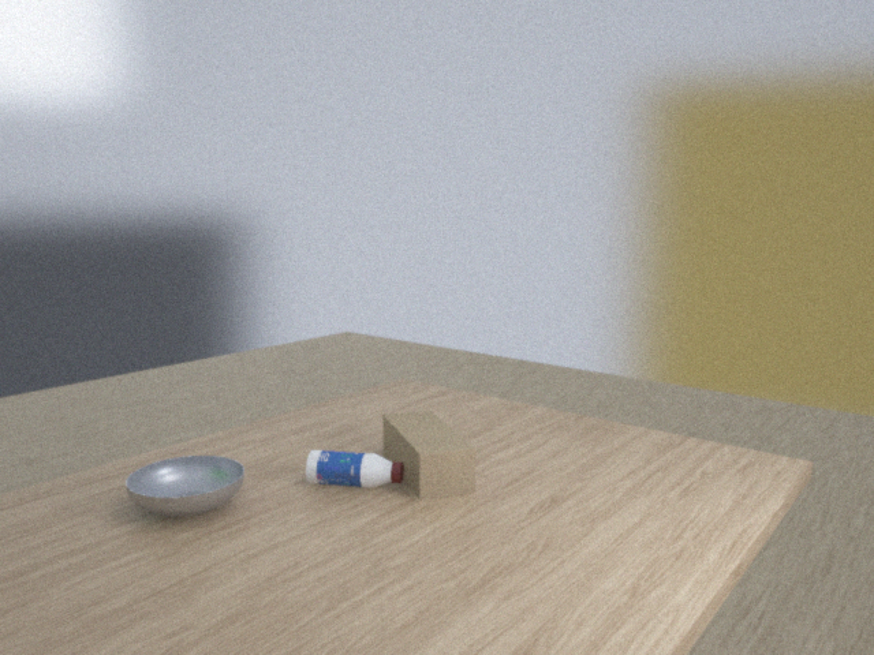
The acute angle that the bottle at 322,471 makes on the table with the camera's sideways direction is 9°.
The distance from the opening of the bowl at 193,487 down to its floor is 4.0 centimetres.
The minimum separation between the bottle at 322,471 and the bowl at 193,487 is 8.6 centimetres.
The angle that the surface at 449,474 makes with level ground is 90°.
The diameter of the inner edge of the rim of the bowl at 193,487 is 14.6 centimetres.
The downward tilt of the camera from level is 10°.
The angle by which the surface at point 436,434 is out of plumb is 90°.
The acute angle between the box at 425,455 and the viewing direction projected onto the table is 20°.
